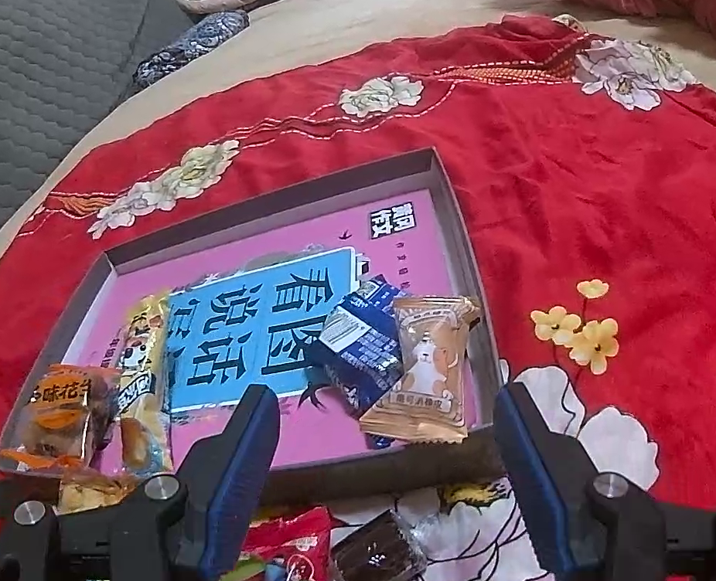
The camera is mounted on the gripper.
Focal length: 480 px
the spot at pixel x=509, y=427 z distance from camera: 102 mm
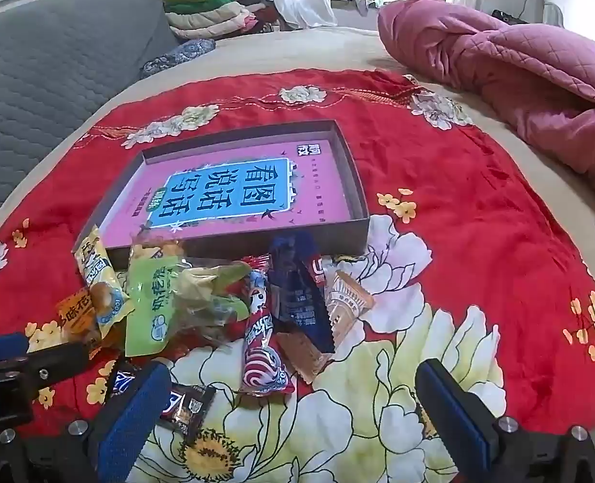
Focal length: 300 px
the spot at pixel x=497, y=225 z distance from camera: 272 mm
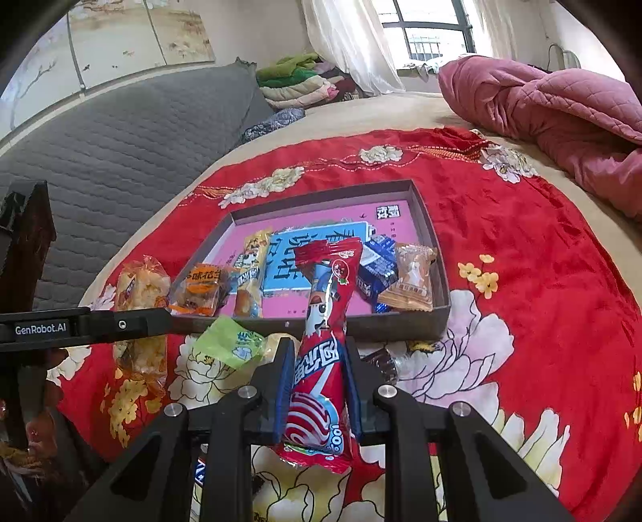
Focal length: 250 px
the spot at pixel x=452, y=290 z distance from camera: 196 mm
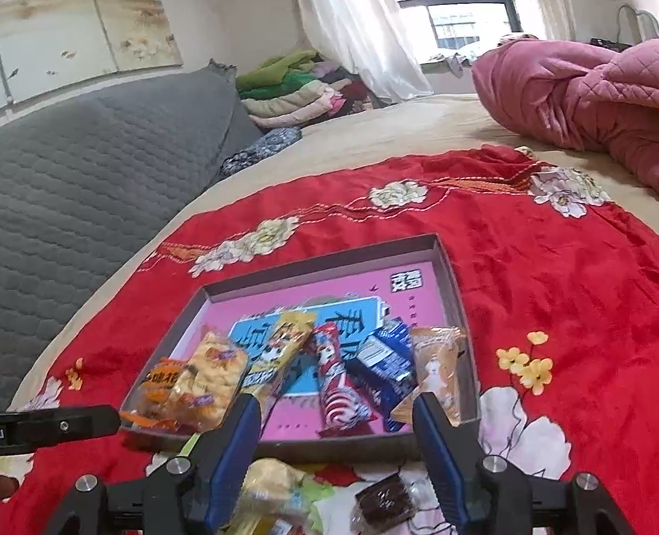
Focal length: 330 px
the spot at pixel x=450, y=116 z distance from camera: 1020 mm
